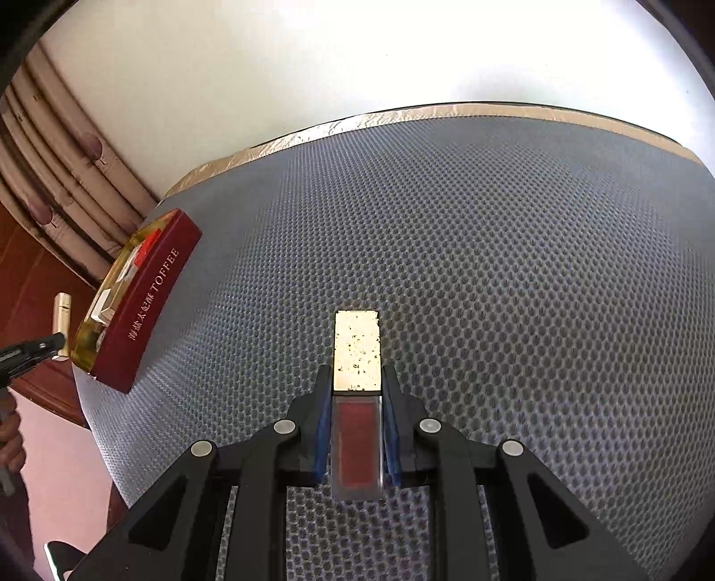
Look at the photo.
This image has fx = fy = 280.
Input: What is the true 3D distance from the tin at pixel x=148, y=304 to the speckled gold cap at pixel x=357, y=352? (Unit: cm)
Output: 25.7 centimeters
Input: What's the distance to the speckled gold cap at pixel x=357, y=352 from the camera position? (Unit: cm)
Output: 11.1 centimeters
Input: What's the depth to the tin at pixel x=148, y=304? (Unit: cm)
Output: 23.6 centimeters
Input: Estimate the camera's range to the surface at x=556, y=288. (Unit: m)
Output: 0.126 meters
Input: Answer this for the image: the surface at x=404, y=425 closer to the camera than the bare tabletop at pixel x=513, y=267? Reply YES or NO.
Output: YES
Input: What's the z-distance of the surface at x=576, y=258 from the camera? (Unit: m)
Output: 0.129 meters
